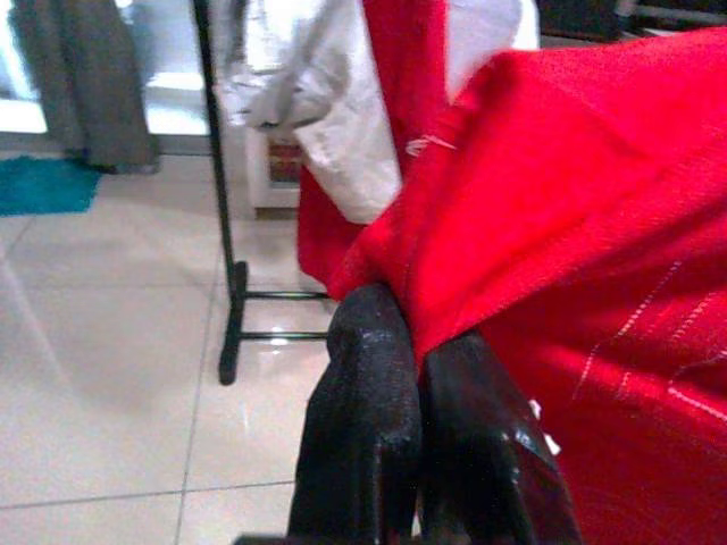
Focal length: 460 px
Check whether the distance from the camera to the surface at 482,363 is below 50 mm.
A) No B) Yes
A
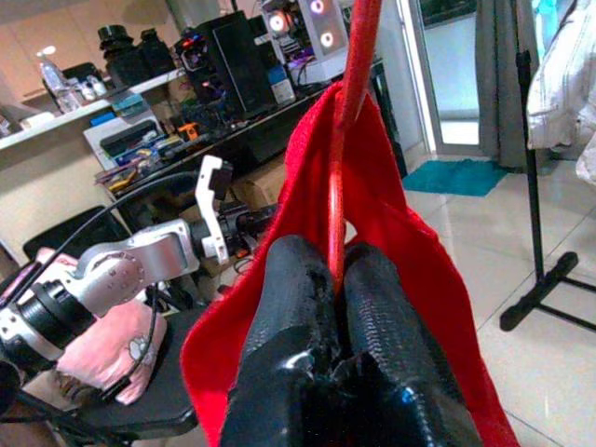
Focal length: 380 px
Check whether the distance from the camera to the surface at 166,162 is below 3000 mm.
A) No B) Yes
B
